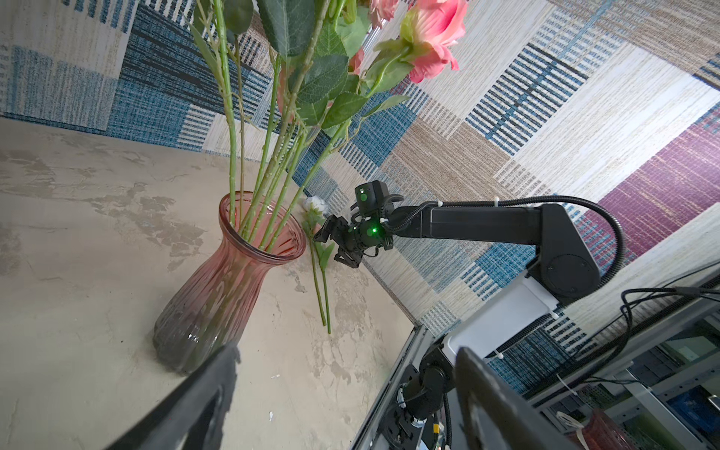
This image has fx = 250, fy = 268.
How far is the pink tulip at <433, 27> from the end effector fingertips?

My estimate: 0.289 metres.

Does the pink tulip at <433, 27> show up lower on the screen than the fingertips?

No.

